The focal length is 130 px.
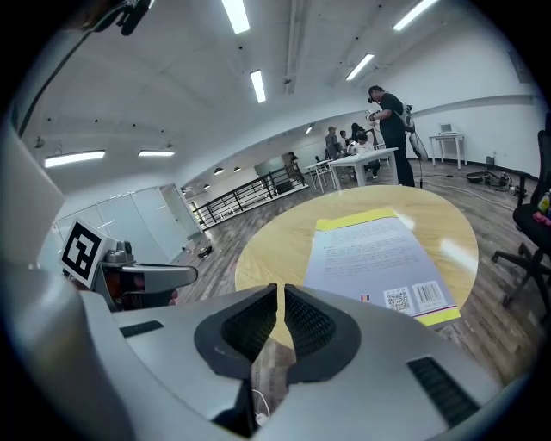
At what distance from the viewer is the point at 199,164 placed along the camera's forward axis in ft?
13.38

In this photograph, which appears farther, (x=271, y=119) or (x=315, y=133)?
(x=315, y=133)

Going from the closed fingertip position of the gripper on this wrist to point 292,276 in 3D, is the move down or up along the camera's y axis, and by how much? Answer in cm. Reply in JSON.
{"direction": "down", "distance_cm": 4.6}

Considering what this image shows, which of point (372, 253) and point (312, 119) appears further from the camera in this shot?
point (312, 119)

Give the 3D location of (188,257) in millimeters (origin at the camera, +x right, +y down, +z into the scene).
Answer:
(-2274, 885, 2842)

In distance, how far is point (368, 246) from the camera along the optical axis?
186mm

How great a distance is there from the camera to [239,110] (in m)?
3.40

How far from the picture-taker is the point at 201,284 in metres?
1.59

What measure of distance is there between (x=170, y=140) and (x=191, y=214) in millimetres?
2789

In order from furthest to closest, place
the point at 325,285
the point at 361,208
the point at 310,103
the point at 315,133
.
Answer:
the point at 315,133 → the point at 310,103 → the point at 361,208 → the point at 325,285

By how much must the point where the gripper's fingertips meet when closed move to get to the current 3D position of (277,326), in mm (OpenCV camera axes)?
(5, 88, 40)

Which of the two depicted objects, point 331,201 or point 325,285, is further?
point 331,201

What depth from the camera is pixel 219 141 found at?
12.465ft

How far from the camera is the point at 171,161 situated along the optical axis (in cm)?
390.5

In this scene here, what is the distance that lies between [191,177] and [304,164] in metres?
4.68

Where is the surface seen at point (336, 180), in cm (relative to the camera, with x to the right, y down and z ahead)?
(92.8, -67.6, 195.1)

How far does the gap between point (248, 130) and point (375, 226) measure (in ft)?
15.72

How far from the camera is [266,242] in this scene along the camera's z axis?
386 millimetres

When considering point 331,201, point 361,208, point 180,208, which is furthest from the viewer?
point 180,208

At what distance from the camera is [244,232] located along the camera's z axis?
281.0cm

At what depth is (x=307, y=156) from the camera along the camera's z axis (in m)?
5.30

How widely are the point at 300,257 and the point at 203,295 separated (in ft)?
5.56

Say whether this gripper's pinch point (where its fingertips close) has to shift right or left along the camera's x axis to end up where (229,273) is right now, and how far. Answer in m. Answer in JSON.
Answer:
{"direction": "left", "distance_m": 0.656}

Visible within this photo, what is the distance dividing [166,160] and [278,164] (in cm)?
445.0

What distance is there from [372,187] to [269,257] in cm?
47.7

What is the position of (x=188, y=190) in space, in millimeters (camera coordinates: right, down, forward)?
(-4275, -1477, 5298)

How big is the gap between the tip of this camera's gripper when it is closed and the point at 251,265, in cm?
21.3
